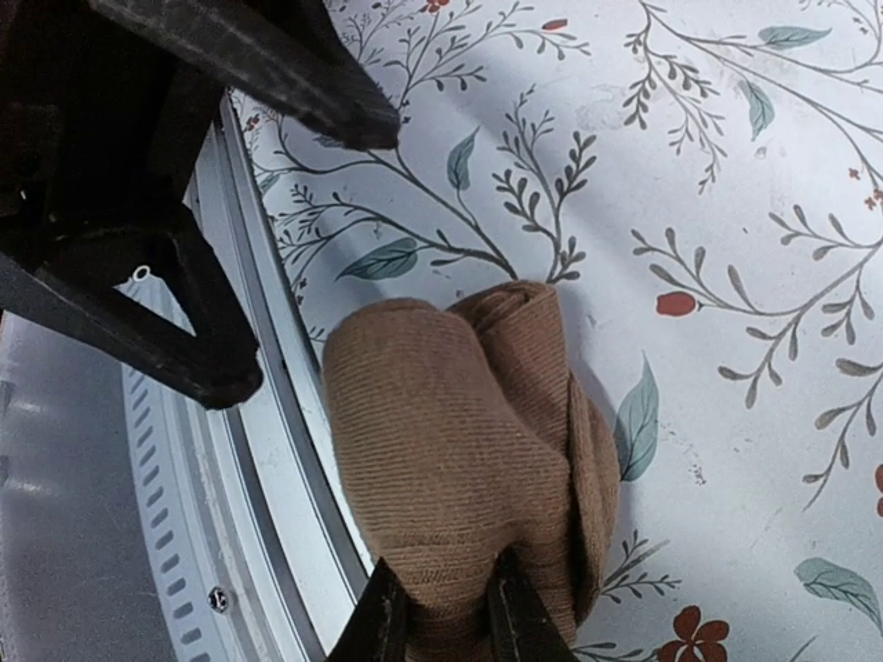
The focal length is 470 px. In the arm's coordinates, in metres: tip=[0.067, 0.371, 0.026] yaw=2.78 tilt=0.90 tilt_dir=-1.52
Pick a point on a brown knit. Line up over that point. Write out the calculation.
Brown knit: at (473, 447)
Where the gripper would land: (449, 568)
Error right in the image ≈ 0.014 m
Error up in the image ≈ 0.025 m
Image right, in the arm's axes = (cos(yaw), sin(yaw)) = (cos(2.78), sin(2.78)) = (-0.935, 0.354)
Image up, in the arm's axes = (-sin(yaw), cos(yaw)) = (-0.354, -0.935)
Move = error right × image right + error up × image up = 0.014 × (-0.935, 0.354) + 0.025 × (-0.354, -0.935) = (-0.022, -0.018) m
Goal = tip + move = (0.067, 0.371) + (-0.022, -0.018) = (0.045, 0.353) m
Length of the move = √((-0.022)² + (-0.018)²) = 0.028 m
Lined up before the move (within 0.02 m)? 0.028 ≥ 0.02, so no
